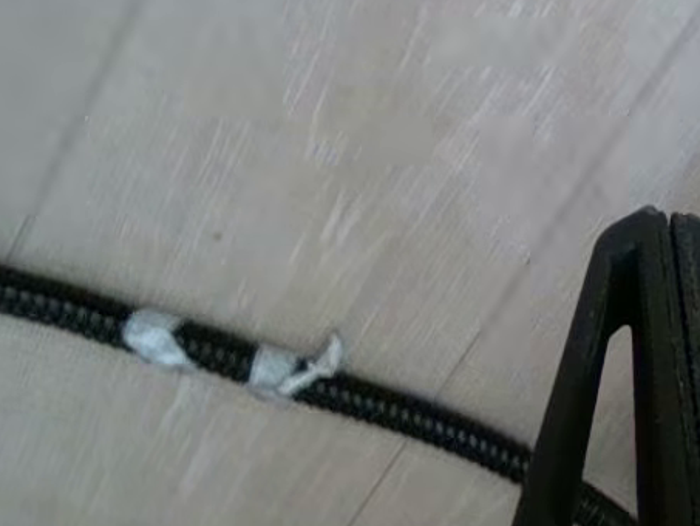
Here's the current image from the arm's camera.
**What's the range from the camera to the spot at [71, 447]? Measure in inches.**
21.5 inches.

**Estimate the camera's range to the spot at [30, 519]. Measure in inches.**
22.3 inches.

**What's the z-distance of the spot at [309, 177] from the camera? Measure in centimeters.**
47.7 centimeters.

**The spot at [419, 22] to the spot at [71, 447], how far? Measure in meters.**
0.279 meters.

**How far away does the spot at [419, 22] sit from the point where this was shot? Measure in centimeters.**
44.3 centimeters.

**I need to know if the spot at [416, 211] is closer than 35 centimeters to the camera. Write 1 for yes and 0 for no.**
0

